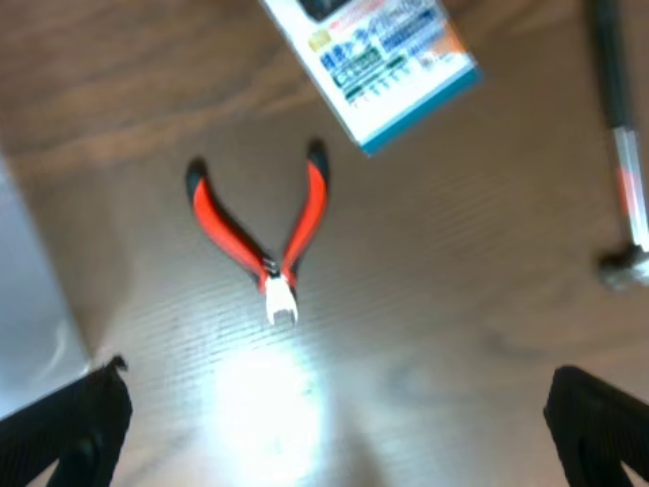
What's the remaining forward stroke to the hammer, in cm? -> approx. 18.1 cm
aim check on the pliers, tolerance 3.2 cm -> no
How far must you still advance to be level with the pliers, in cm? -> approx. 16.6 cm
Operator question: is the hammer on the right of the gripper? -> yes
